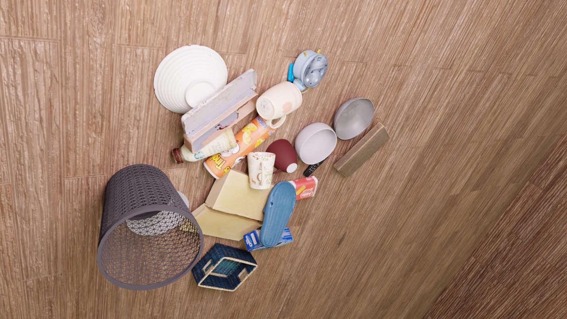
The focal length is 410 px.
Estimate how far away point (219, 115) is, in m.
0.940
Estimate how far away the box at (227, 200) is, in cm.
125.6
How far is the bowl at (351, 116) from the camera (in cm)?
125.6
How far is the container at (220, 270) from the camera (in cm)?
141.7
